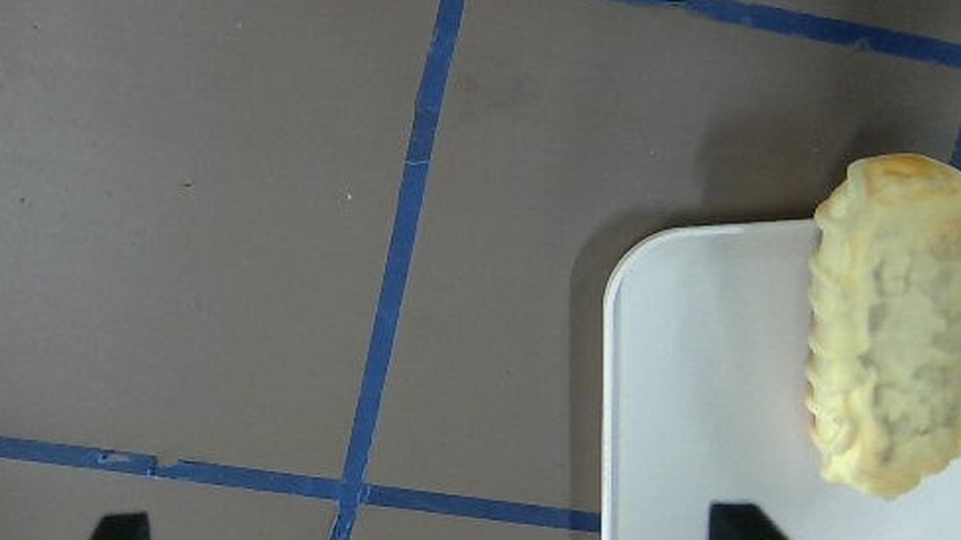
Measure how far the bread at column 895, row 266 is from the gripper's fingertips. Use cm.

27.8

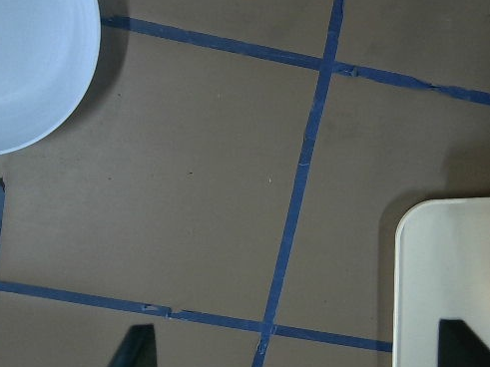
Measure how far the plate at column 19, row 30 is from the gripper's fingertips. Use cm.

32.9

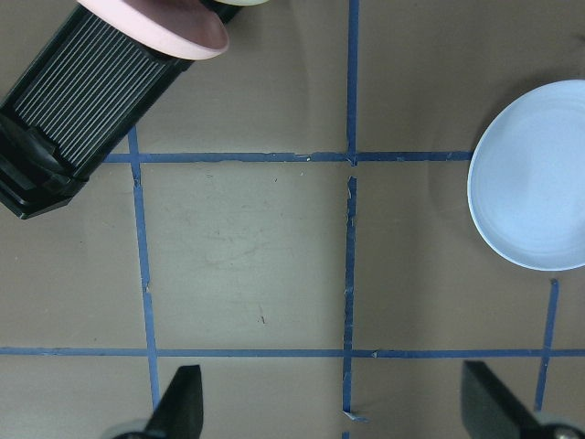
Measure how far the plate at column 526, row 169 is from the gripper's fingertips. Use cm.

40.1

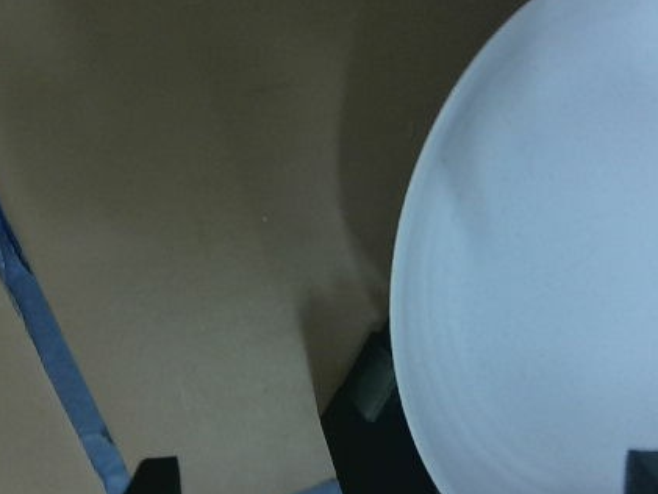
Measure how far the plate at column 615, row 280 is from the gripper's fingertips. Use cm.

12.5

